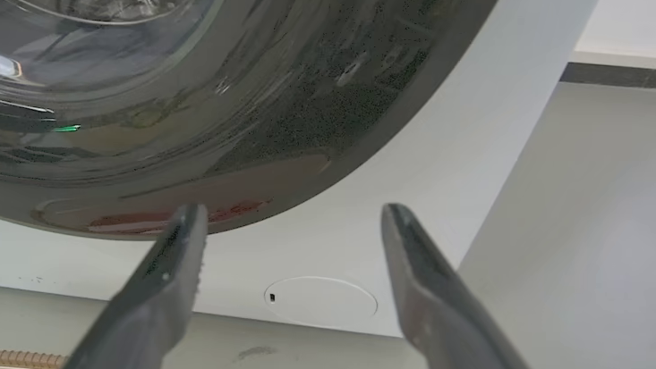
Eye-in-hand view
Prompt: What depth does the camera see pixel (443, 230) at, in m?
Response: It's roughly 0.35 m from the lens.

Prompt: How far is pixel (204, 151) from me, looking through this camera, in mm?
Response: I'd estimate 264 mm.

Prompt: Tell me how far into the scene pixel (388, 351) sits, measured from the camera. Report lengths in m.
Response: It's roughly 0.50 m from the lens.

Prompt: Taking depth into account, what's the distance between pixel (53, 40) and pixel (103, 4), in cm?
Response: It comes to 4 cm.

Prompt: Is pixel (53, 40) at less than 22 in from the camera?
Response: yes

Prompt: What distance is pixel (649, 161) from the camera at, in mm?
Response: It's roughly 747 mm from the lens.

